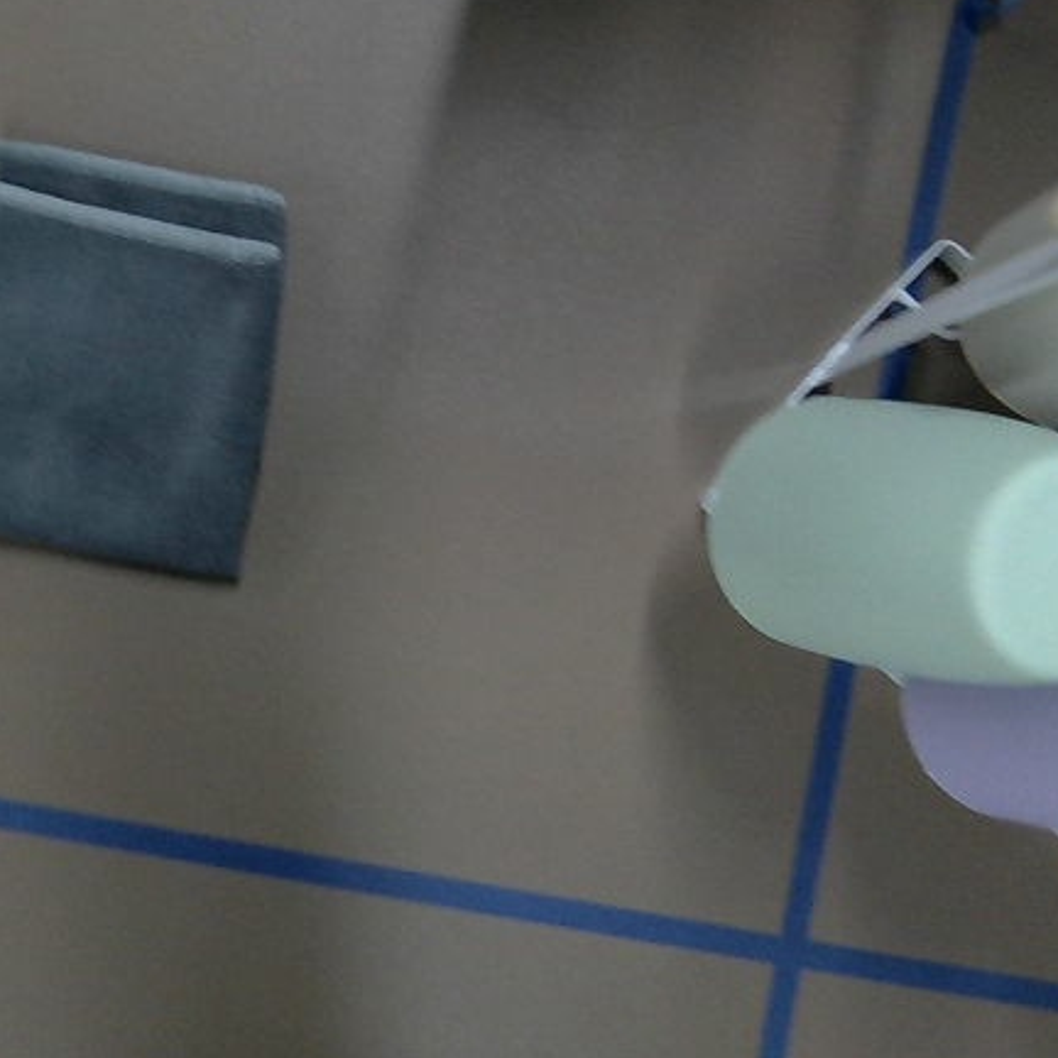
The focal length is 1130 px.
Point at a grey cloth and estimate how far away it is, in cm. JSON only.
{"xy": [86, 356], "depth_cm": 38.8}
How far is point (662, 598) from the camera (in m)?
0.391
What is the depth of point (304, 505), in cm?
38.3
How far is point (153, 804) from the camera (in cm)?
37.3
